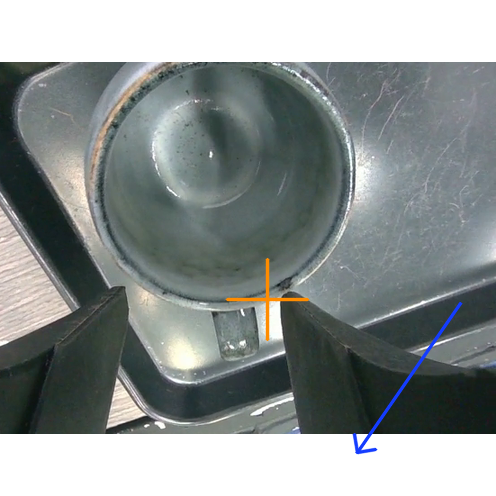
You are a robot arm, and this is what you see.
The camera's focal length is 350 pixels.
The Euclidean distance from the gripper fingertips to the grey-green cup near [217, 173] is seven centimetres.
